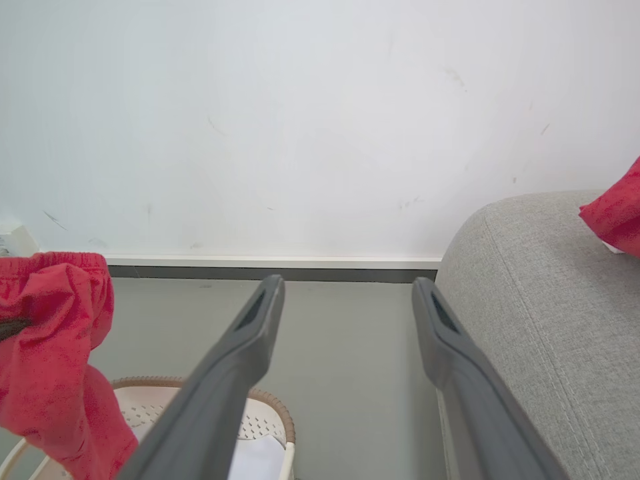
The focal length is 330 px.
3D dist the spot at pixel (x=628, y=255) to the seat @ (x=593, y=333) (metres):
0.09
Euclidean the spot at pixel (x=127, y=342)–the spot at pixel (x=429, y=200) (metres):
0.69
the seat @ (x=593, y=333) depth estimate (metres):
0.19
greater camera distance (the spot at pixel (x=429, y=200), the spot at pixel (x=628, y=255)):
spot at pixel (x=429, y=200)
the spot at pixel (x=127, y=342) camera range (metres):
0.70
depth reading for the spot at pixel (x=153, y=42) (metres):
0.58
